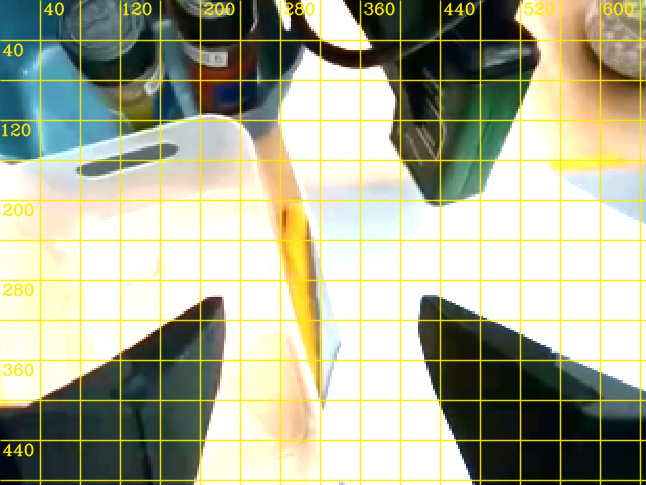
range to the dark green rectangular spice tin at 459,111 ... 0.19 metres
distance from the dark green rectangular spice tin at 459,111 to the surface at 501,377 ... 0.14 metres
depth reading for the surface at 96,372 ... 0.06 metres
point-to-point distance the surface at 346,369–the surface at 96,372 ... 0.21 metres
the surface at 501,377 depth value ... 0.08 metres
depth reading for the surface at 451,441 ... 0.26 metres
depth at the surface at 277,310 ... 0.28 metres
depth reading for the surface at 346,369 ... 0.27 metres
